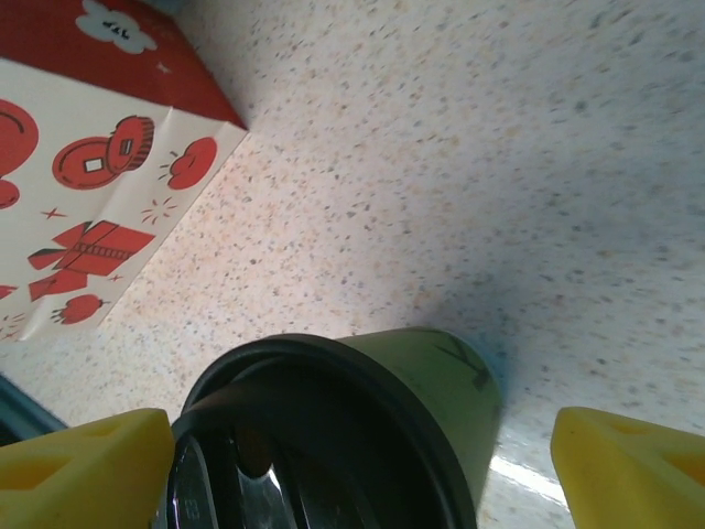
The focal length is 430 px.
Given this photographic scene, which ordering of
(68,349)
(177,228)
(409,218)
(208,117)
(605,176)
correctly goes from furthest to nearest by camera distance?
(68,349) → (177,228) → (208,117) → (409,218) → (605,176)

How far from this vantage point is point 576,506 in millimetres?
84

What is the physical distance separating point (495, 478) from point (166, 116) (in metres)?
0.230

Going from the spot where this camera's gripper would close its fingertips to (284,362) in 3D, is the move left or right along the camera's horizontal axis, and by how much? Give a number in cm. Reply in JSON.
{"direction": "left", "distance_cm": 1.9}

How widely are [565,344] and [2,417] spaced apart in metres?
0.511

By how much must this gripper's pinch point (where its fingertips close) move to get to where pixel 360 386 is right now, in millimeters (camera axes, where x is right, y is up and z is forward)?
(0, 8, 3)

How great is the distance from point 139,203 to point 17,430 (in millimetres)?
319

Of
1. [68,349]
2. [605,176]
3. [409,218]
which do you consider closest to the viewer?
[605,176]

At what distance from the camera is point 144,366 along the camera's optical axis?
30.9 cm

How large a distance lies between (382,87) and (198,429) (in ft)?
0.568

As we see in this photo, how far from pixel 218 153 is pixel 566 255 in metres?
0.194

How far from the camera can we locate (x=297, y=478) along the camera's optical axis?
0.090m

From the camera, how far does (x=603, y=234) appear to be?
16.5 centimetres

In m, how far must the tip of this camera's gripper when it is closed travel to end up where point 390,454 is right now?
0.008

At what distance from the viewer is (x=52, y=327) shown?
30.1 cm

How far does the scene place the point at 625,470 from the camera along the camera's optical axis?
0.069 metres

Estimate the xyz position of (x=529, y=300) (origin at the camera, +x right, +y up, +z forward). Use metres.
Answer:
(0.073, -0.013, 0.180)

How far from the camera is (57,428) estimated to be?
1.229 feet

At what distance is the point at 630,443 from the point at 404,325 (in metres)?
0.139

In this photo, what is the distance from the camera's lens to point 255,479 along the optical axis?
0.098m

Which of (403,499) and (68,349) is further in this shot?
(68,349)

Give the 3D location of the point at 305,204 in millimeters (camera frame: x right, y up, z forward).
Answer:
(-26, 35, 234)

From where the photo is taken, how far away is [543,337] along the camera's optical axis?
178 mm

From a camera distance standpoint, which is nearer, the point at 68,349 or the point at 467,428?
the point at 467,428

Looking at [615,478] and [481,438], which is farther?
[481,438]

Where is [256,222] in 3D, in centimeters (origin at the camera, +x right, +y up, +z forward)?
(-5.7, 2.7, 25.2)

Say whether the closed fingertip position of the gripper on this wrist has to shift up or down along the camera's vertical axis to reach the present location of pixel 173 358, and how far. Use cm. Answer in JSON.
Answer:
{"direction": "down", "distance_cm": 2.7}
